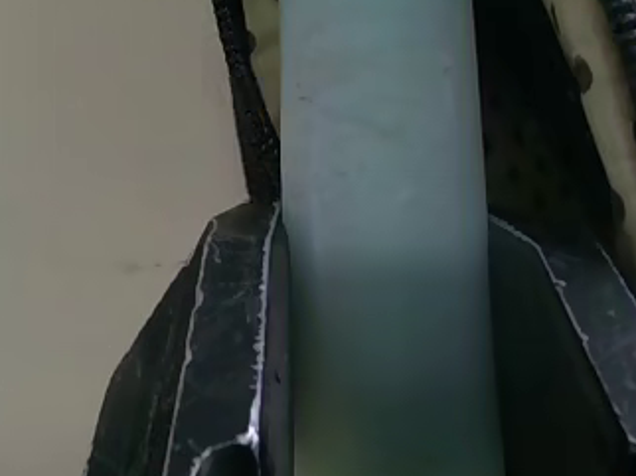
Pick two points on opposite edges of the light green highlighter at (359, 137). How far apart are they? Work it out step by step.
Physical span ≈ 2.2 cm
Edges: (281, 141), (481, 133)
Span in pixels = √((481 - 281)² + (141 - 133)²) = 200 px
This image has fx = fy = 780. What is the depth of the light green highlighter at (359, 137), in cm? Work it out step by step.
Distance from the camera = focal length · physical span / span in pixels = 780 · 2.2 / 200 = 8.6 cm
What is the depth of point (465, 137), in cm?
8.4
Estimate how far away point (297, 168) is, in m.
0.084
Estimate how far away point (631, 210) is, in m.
0.073
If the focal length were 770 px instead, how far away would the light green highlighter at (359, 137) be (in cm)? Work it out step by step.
Distance from the camera = focal length · physical span / span in pixels = 770 · 2.2 / 200 = 8.5 cm
